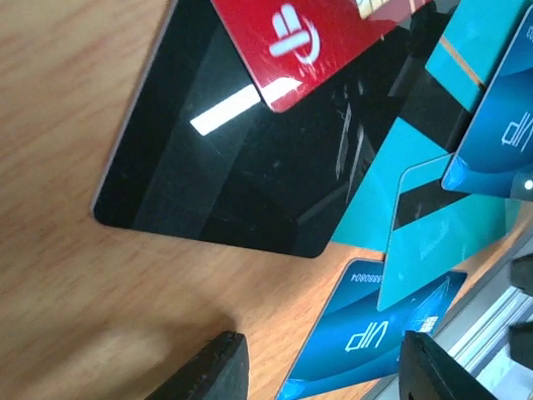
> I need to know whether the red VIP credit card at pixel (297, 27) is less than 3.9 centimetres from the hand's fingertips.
nope
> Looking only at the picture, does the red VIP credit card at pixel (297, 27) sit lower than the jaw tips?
nope
